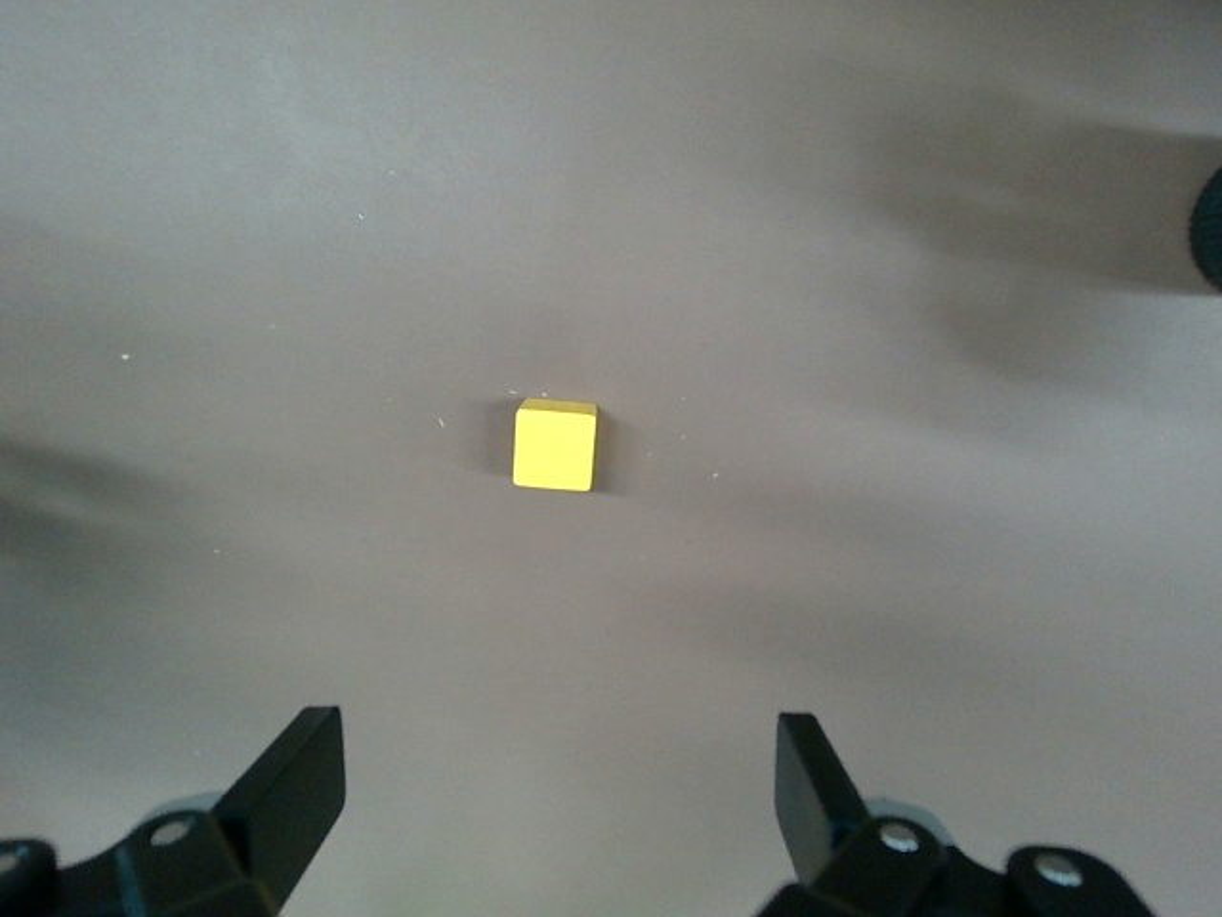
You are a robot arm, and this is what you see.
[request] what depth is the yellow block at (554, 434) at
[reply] 463 mm
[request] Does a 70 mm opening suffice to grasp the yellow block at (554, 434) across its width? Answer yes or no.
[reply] yes
